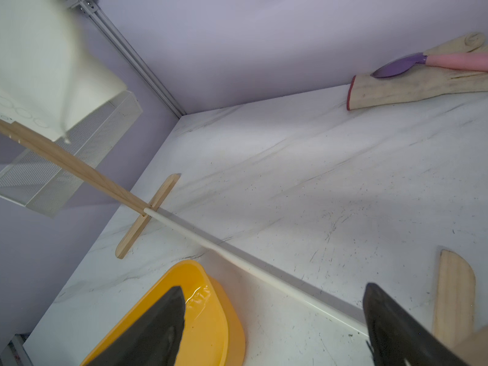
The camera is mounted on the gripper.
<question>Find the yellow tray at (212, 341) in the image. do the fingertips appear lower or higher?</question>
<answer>higher</answer>
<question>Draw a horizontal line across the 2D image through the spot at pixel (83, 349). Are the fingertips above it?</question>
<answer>yes</answer>
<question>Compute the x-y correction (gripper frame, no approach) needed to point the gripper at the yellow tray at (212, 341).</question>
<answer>left 0.086 m, down 0.239 m</answer>
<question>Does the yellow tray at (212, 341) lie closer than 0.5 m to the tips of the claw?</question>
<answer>yes</answer>
